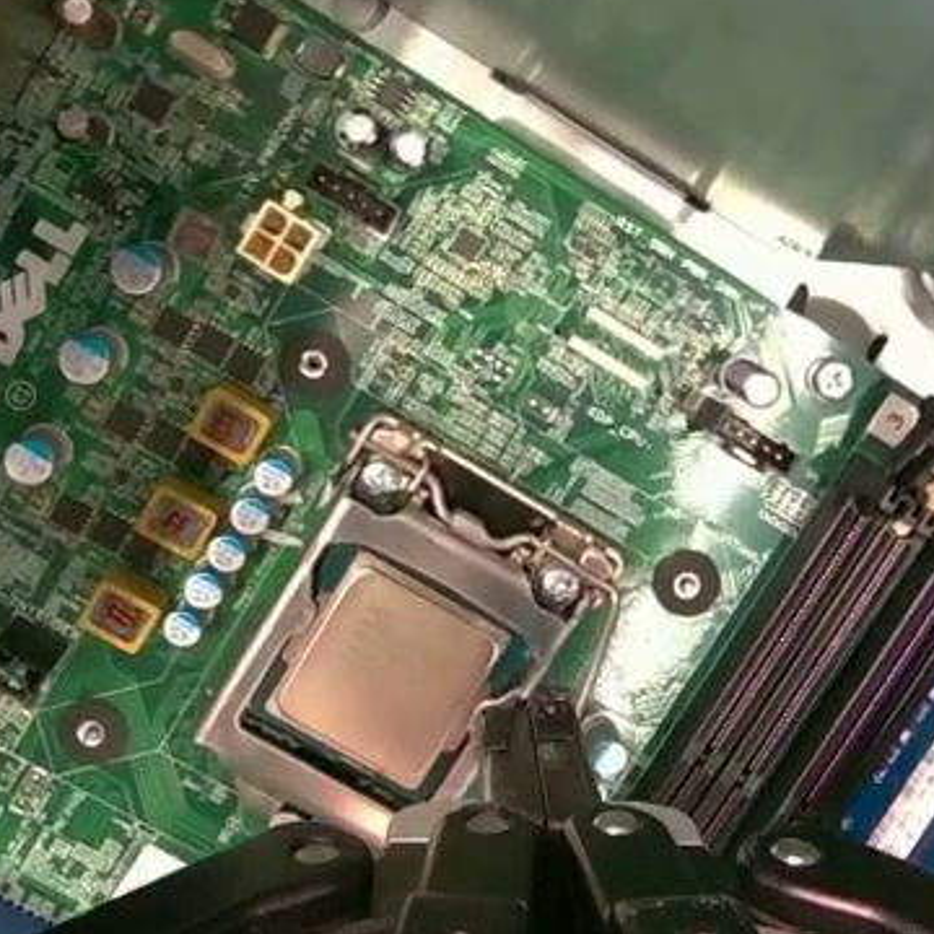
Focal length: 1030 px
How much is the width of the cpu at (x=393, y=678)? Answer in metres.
0.031 metres
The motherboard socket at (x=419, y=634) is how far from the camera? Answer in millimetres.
172 millimetres
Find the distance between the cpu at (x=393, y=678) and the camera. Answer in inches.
6.8 inches
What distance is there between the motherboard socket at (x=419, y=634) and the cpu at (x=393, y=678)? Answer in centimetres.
0.9 centimetres
